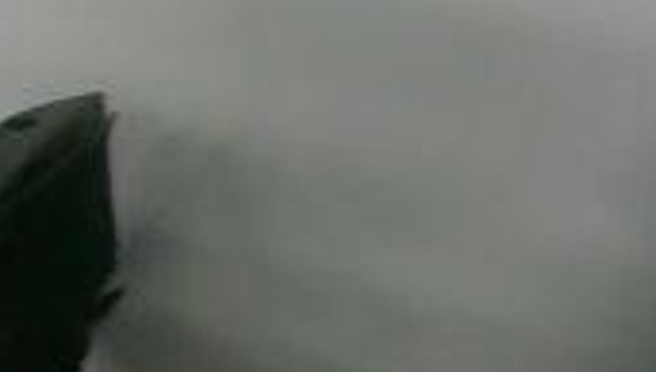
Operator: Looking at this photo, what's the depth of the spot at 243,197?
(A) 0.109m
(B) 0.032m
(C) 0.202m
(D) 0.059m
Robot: (A)
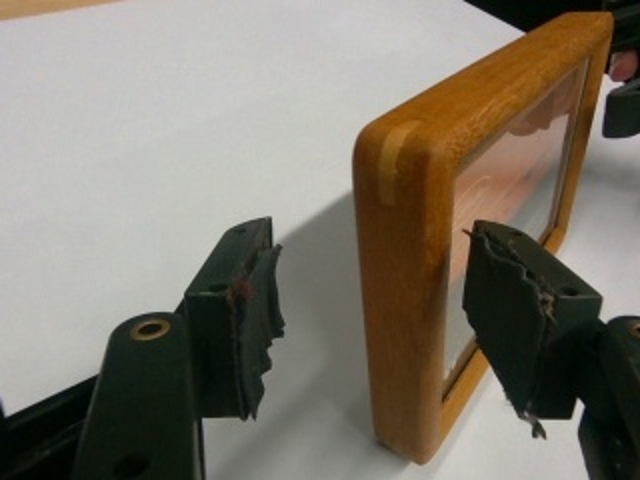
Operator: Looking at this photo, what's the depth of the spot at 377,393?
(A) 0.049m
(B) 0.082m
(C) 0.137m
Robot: (C)
